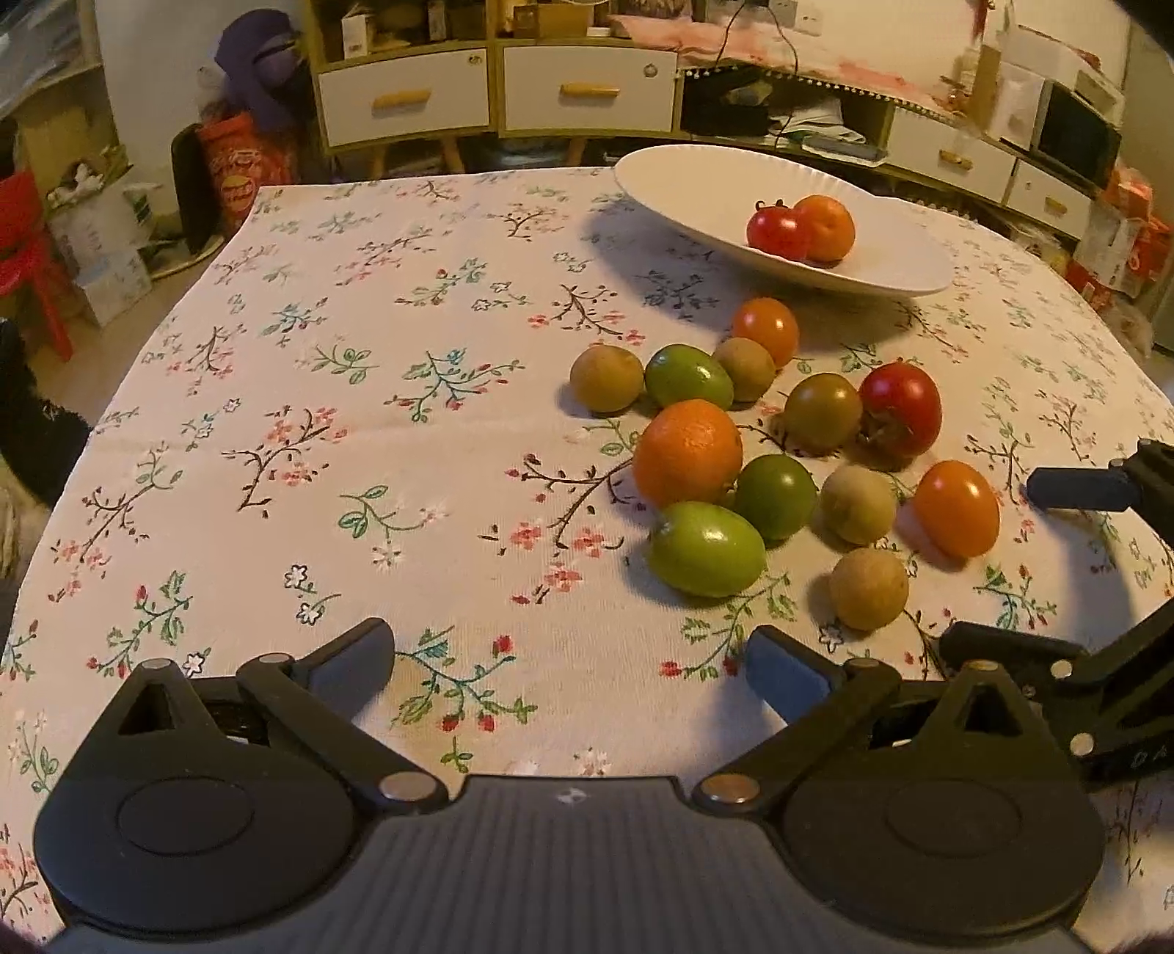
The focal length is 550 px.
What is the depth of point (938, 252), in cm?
25.4
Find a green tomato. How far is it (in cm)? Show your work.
Pixel: (703, 548)
Opposite edges: (692, 593), (723, 508)
Size in the image = sqrt((723 - 692)^2 + (593 - 508)^2) = 90 px
Real size: about 2.6 cm
Distance = focal length * real size / size in the image = 550 * 2.6 / 90 = 15.9 cm
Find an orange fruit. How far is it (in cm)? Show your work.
Pixel: (687, 455)
Opposite edges: (633, 458), (742, 447)
Size in the image = sqrt((742 - 633)^2 + (458 - 447)^2) = 110 px
Real size: about 3.4 cm
Distance = focal length * real size / size in the image = 550 * 3.4 / 110 = 17.0 cm
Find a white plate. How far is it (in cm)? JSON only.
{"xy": [706, 190], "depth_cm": 31.1}
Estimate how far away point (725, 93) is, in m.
0.88
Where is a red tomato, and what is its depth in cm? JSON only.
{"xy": [899, 395], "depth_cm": 17.6}
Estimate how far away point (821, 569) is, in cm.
16.5
